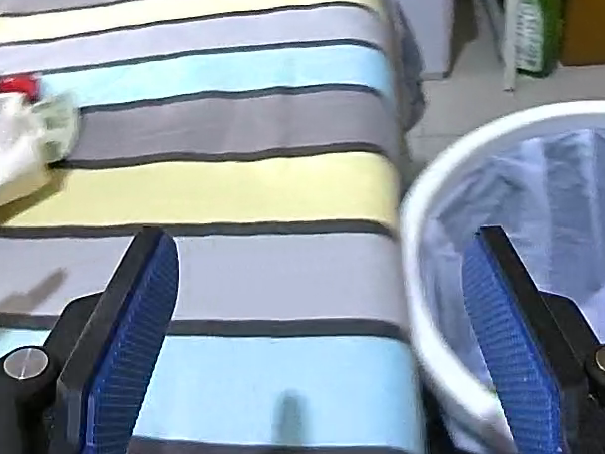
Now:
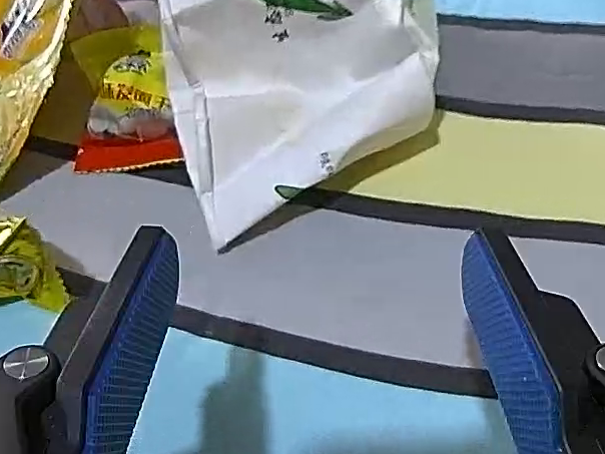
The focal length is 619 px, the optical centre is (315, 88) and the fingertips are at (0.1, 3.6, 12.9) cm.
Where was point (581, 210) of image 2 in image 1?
[141, 216]
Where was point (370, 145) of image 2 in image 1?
[2, 198]
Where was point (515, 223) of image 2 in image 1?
[93, 230]
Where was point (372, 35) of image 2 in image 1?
[3, 126]
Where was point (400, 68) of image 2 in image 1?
[17, 145]
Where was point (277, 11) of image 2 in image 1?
out of view
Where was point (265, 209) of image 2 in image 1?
out of view
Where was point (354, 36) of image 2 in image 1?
out of view
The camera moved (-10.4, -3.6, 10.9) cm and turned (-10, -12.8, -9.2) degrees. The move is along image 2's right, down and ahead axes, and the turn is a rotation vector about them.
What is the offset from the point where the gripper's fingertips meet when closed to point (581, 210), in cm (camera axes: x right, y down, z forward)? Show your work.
Match in image 1: (141, 216)
Lens distortion: too large to triangulate
Depth ~ 17.7 cm
Right of the camera ~ 8.3 cm
Down from the camera ~ 3.8 cm
From the fingertips = (right, down, depth) - fingertips = (8.3, 3.8, 17.7) - (0.1, 3.6, 12.9) = (8.2, 0.2, 4.8) cm
Between the fingers? no
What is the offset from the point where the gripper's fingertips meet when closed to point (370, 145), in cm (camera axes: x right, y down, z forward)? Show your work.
Match in image 1: (2, 198)
Lens distortion: too large to triangulate
Depth ~ 18.9 cm
Right of the camera = (x - centre x) * depth / focal length = (370 - 315) * 18.9 / 619 = 1.7 cm
Down from the camera = (y - centre y) * depth / focal length = (145 - 88) * 18.9 / 619 = 1.7 cm
From the fingertips = (right, down, depth) - fingertips = (1.7, 1.7, 18.9) - (0.1, 3.6, 12.9) = (1.6, -1.9, 6.0) cm
Between the fingers? no
